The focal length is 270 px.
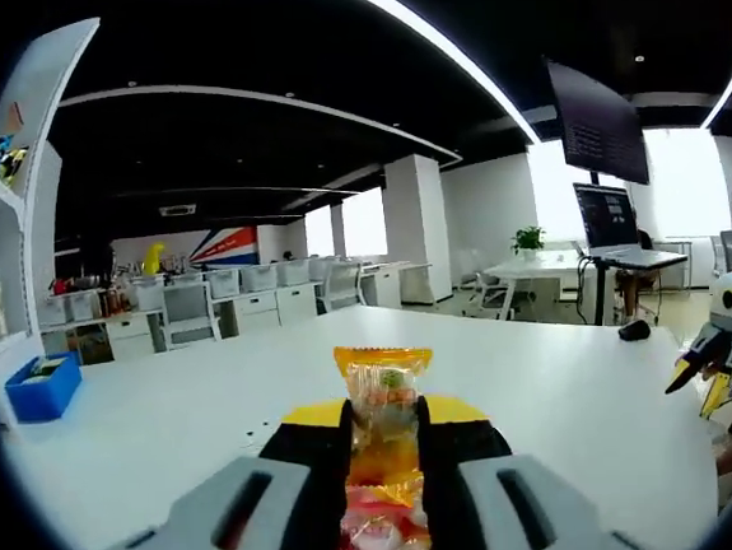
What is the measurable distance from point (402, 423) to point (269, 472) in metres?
0.06

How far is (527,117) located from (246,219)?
600.2 cm

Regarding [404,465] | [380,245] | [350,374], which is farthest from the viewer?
[380,245]

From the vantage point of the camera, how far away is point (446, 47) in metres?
1.47

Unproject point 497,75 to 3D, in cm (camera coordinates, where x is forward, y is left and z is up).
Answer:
(209.9, -141.9, 221.9)

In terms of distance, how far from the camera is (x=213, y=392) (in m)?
0.45

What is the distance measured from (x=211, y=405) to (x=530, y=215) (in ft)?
15.80

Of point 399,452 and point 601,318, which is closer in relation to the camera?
point 399,452

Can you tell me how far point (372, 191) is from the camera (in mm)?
5333

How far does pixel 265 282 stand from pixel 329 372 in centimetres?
190.2

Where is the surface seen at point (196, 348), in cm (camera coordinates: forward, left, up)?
(74.1, 56.6, -24.4)

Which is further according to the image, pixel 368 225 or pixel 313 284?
pixel 368 225

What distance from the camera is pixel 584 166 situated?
1.725 ft

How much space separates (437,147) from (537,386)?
4267 mm

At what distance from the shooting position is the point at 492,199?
438.3cm

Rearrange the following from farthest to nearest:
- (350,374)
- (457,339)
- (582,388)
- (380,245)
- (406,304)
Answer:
1. (380,245)
2. (406,304)
3. (457,339)
4. (582,388)
5. (350,374)

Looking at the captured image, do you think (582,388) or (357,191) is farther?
(357,191)

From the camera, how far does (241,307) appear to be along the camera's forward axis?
6.724 ft

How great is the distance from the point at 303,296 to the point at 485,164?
408.1cm

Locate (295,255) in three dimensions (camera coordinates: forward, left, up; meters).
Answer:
(5.907, 1.582, 0.438)

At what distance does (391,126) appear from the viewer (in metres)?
3.17

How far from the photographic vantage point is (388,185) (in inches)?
178.87

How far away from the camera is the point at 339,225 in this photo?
5.69m
